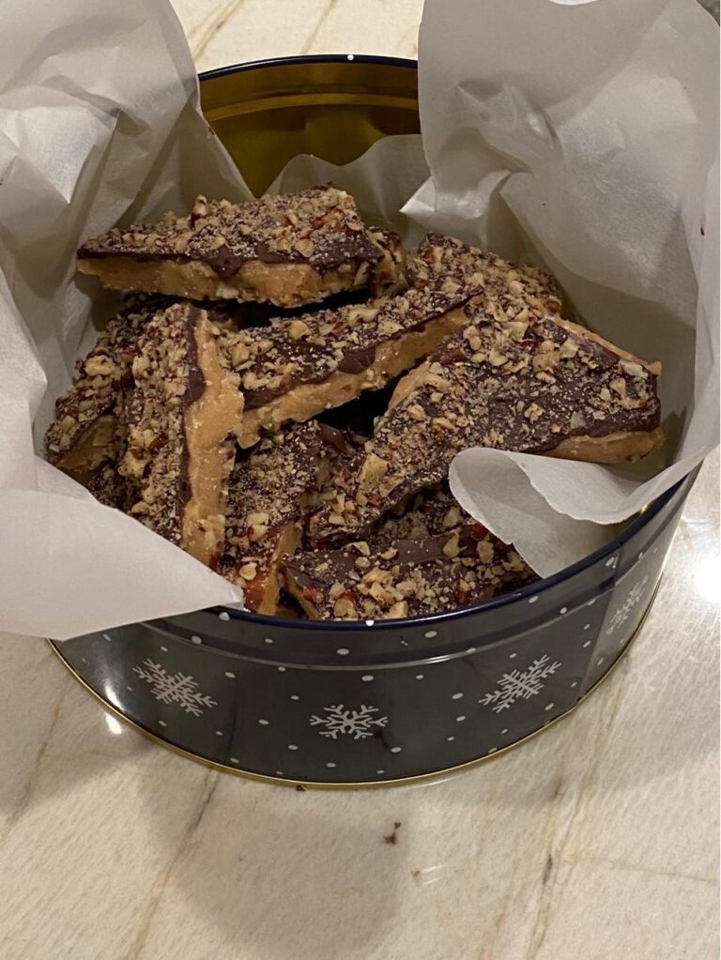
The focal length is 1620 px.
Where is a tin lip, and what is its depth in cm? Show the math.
Position in the image: (463, 610)
Edge pixels: (299, 57), (482, 610)
Size in the image = √((482 - 299)² + (610 - 57)²) = 582 px
Real size ≈ 14.8 cm
Depth = focal length · real size / size in the image = 1620 · 14.8 / 582 = 41.2 cm
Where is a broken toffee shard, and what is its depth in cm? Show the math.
Position in the image: (499, 414)
Edge pixels: (312, 517), (658, 365)
Size in the image = √((658 - 312)² + (517 - 365)²) = 378 px
Real size ≈ 11.0 cm
Depth = focal length · real size / size in the image = 1620 · 11.0 / 378 = 47.1 cm
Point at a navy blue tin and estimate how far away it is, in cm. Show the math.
Position in the image: (388, 662)
Edge pixels: (319, 63), (388, 783)
Size in the image = √((388 - 319)² + (783 - 63)²) = 723 px
Real size ≈ 20.5 cm
Depth = focal length · real size / size in the image = 1620 · 20.5 / 723 = 45.9 cm
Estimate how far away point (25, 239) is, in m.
0.50
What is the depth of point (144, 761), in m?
0.49
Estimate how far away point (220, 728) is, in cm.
47.2
